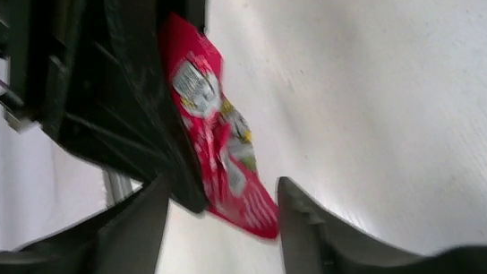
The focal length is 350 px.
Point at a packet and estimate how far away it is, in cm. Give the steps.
Location: (217, 131)
Edge pixels: (174, 14), (251, 233)
Span in pixels = √((251 − 174)² + (233 − 14)²) = 232 px
Actual span ≈ 10.7 cm
Distance = focal length × actual span / span in pixels = 350 × 10.7 / 232 = 16.1 cm
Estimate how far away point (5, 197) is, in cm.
57.6
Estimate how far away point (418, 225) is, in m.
0.225
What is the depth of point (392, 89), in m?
0.248
